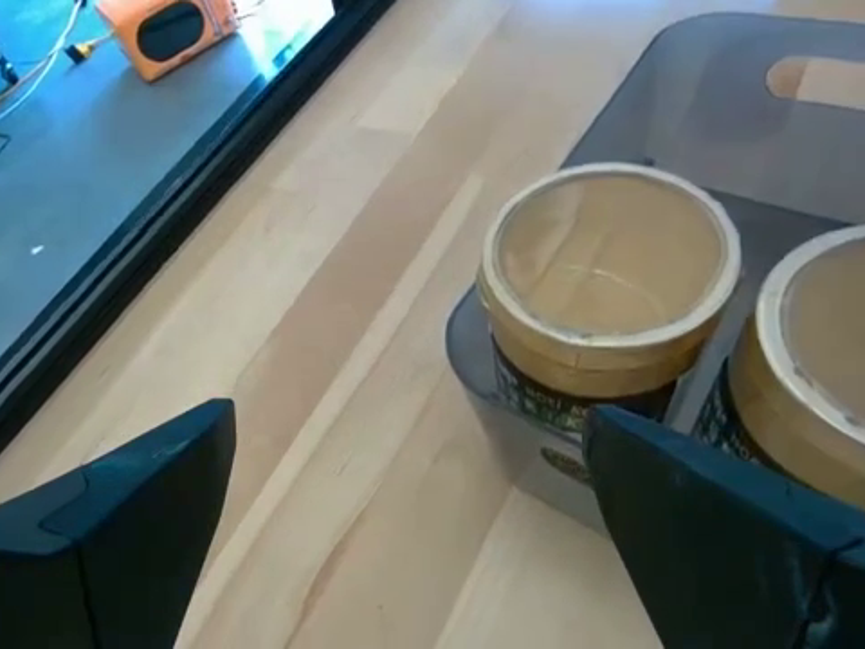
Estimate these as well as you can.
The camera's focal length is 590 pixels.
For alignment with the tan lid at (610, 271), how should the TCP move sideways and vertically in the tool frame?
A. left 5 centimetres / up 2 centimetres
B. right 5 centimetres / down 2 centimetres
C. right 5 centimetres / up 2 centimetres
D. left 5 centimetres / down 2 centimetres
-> C. right 5 centimetres / up 2 centimetres
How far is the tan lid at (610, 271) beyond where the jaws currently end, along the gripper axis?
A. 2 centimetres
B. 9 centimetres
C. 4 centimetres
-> C. 4 centimetres
